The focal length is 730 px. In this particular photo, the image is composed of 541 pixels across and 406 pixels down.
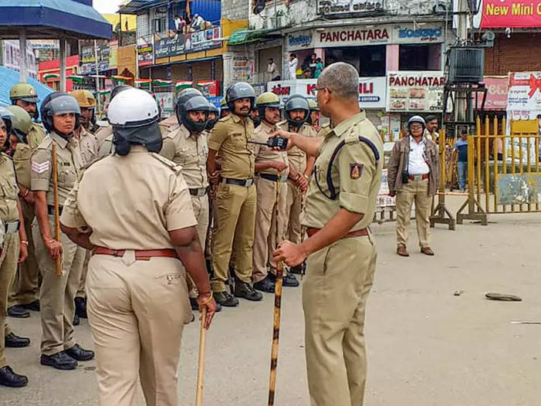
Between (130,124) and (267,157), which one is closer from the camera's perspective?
(130,124)

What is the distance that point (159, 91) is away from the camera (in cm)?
4956

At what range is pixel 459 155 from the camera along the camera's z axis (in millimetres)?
19131

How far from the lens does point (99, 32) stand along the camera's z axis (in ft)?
36.5

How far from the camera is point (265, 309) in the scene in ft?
24.4

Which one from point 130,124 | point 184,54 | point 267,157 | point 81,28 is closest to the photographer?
point 130,124

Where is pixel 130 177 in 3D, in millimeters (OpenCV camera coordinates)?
(-658, -117, 3384)

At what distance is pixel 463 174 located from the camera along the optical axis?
19.2 metres

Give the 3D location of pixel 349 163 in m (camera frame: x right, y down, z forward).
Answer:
(0.40, -0.20, 3.79)

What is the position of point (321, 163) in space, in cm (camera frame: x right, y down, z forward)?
(27, -21, 395)

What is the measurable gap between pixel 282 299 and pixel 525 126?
8.91 m

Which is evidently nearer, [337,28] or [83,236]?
[83,236]

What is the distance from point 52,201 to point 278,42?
1256 inches

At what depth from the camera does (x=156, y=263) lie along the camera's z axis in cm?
339

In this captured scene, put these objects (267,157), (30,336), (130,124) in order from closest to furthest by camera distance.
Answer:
(130,124)
(30,336)
(267,157)

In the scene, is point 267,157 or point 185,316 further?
point 267,157

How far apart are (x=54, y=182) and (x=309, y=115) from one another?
15.3 feet

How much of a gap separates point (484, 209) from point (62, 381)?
11308mm

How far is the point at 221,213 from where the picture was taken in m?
7.60

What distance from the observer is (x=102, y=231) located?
11.1 feet

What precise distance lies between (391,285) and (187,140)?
120 inches

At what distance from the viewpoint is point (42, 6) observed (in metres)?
9.51

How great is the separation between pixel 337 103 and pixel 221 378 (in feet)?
7.69
